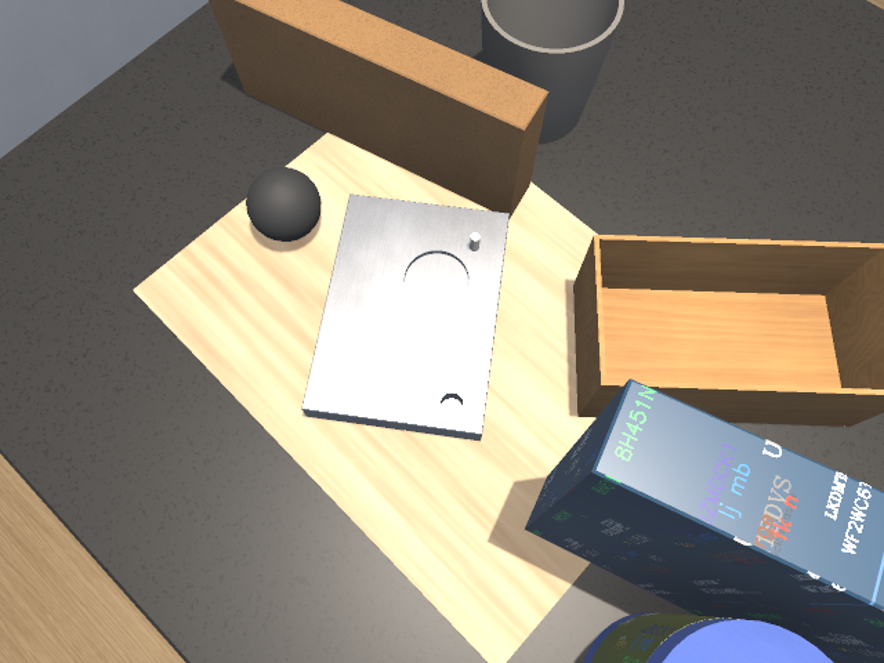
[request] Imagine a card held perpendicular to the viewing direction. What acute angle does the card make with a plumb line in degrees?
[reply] 69
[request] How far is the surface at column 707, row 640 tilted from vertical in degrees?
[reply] 36
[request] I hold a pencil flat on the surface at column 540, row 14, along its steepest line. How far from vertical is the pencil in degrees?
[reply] 5
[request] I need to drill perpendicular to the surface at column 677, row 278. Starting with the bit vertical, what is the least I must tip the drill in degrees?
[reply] 90
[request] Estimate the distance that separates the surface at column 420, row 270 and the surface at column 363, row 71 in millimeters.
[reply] 103
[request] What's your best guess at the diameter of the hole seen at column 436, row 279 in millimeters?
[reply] 34
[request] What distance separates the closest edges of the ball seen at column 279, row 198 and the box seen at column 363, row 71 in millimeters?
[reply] 42
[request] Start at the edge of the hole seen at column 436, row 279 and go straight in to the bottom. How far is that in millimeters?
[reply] 3
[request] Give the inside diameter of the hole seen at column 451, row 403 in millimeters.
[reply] 11
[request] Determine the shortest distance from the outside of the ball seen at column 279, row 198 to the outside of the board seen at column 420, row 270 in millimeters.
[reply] 13
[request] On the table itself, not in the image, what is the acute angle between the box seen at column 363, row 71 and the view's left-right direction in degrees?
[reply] 29
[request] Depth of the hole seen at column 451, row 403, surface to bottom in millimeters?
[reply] 11
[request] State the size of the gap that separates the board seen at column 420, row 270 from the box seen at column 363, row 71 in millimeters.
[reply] 5
